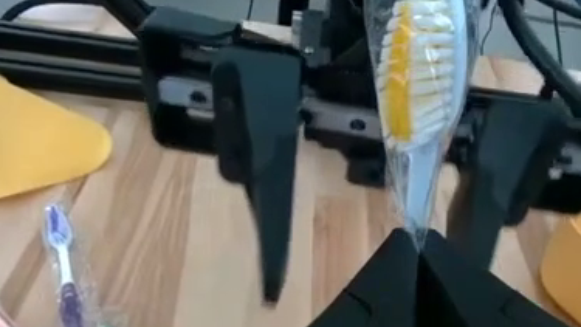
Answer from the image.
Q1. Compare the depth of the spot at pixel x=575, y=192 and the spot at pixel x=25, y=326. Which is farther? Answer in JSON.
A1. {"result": "spot at pixel x=25, y=326"}

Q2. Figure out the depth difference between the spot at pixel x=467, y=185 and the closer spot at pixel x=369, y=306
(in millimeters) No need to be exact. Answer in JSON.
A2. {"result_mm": 85}

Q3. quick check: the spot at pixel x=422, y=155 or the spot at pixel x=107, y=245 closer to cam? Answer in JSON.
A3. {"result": "spot at pixel x=422, y=155"}

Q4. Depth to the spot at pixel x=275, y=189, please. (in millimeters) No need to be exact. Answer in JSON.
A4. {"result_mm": 148}

